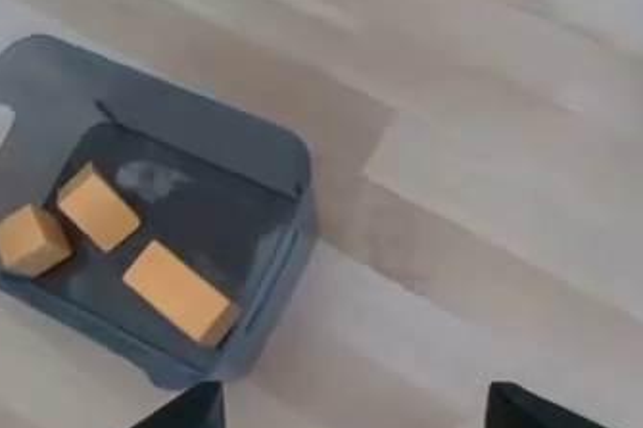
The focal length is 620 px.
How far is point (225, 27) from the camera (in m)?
0.416
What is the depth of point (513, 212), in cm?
35.3
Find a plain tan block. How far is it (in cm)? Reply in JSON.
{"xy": [27, 235], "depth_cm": 37.3}
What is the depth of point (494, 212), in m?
0.355
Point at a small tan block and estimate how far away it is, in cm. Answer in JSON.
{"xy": [164, 281], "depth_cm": 34.8}
